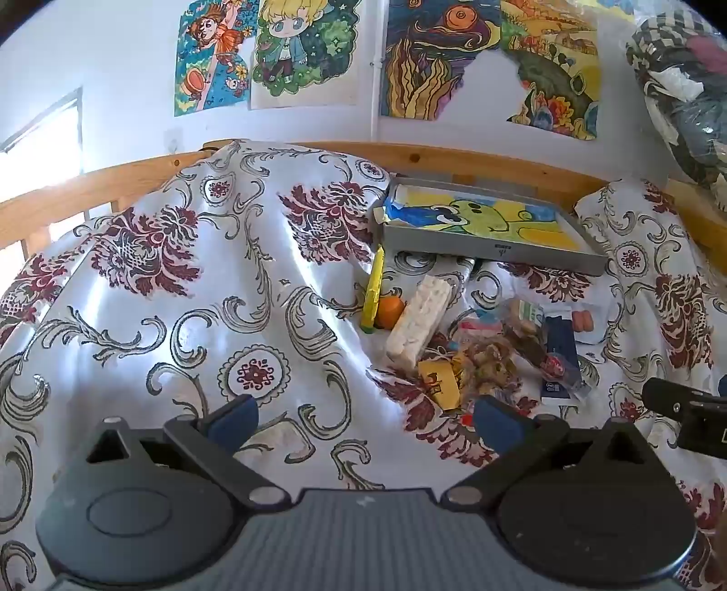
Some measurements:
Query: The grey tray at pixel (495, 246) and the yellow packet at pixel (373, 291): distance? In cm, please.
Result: 20
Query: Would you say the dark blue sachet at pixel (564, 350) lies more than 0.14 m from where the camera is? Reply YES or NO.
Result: YES
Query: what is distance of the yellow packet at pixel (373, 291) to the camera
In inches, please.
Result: 14
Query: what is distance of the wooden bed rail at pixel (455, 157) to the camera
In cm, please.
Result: 62
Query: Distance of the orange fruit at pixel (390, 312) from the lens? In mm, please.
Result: 373
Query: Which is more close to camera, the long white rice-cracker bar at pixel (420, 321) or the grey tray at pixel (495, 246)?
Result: long white rice-cracker bar
